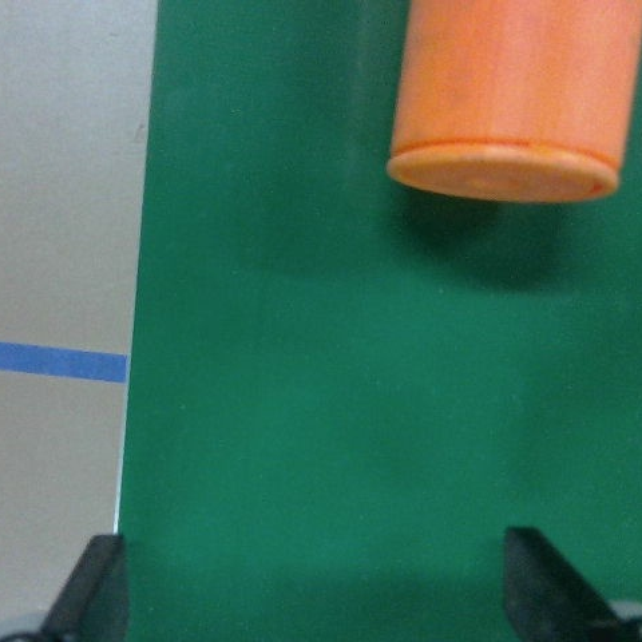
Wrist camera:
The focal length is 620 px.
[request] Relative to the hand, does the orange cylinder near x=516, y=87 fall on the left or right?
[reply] right
